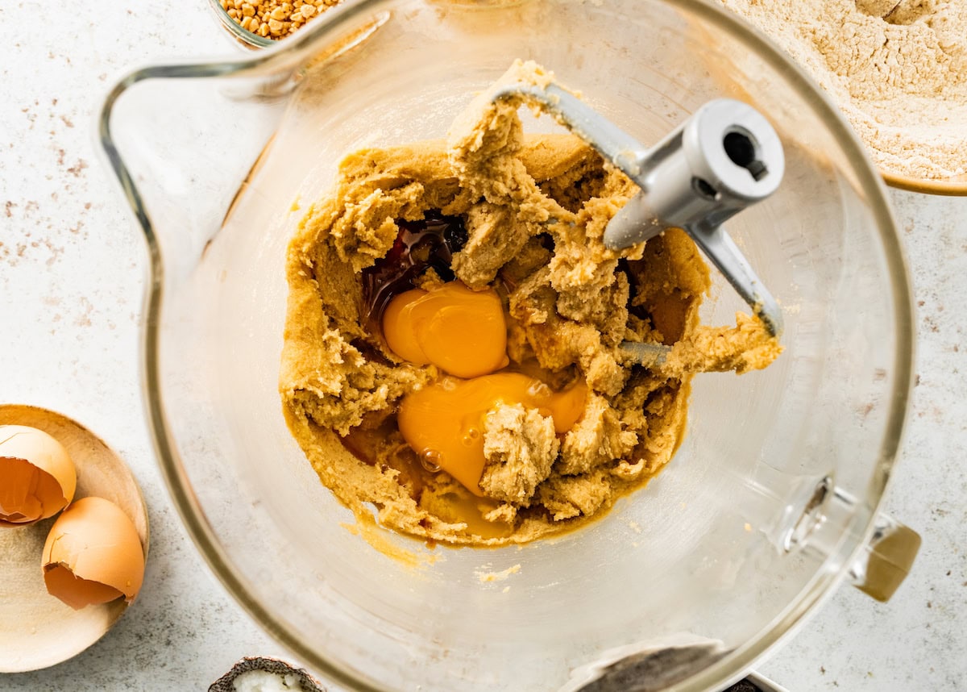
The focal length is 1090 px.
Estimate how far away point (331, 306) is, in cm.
37.2
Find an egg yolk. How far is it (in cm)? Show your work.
Pixel: (465, 417)
Edges: (403, 436), (585, 388)
Size in the image = √((585 - 403)² + (436 - 388)²) = 188 px
Actual size ≈ 6.5 cm
Depth = focal length · actual size / size in the image = 1090 · 6.5 / 188 = 37.7 cm
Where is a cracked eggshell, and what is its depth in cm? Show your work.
Pixel: (93, 555)
Edges: (89, 604), (97, 498)
Size in the image = √((97 - 89)² + (604 - 498)²) = 106 px
Actual size ≈ 4.1 cm
Depth = focal length · actual size / size in the image = 1090 · 4.1 / 106 = 42.2 cm
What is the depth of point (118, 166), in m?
0.322
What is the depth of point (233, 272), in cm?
35.2
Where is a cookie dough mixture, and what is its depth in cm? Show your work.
Pixel: (489, 333)
Edges: (288, 302), (768, 364)
Size in the image = √((768 - 288)² + (364 - 302)²) = 484 px
Actual size ≈ 16.5 cm
Depth = focal length · actual size / size in the image = 1090 · 16.5 / 484 = 37.2 cm
